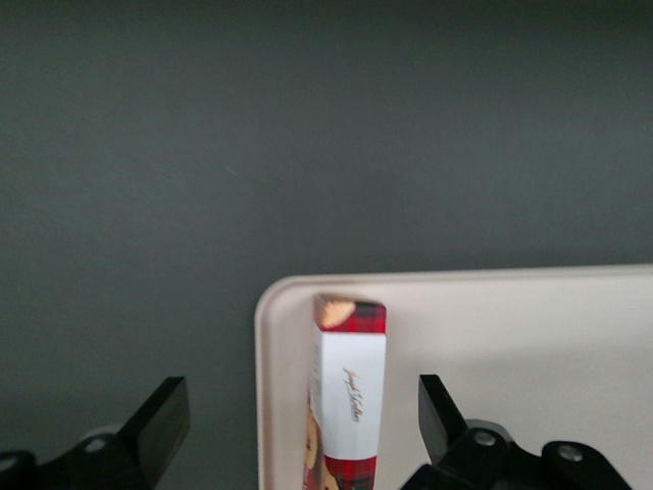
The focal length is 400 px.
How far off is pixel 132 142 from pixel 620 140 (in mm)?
425

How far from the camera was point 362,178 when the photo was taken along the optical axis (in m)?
0.332

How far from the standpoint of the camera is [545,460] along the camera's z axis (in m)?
0.097

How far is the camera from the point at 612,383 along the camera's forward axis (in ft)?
1.198

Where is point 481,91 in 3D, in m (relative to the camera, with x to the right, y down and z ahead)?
(0.130, -0.136, 0.338)

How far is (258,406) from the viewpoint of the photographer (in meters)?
0.338

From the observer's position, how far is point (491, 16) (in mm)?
337

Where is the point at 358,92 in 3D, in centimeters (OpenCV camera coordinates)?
(2.4, -13.1, 32.7)

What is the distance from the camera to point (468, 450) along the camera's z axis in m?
0.099

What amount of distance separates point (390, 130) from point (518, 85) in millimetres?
121

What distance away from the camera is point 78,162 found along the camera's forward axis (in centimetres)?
32.0

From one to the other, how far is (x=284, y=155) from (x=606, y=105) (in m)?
0.290

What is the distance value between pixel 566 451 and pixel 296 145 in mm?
281

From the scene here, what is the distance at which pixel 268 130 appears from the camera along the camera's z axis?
32.5 centimetres

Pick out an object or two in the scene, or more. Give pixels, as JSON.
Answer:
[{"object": "red cookie box", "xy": [347, 403]}]
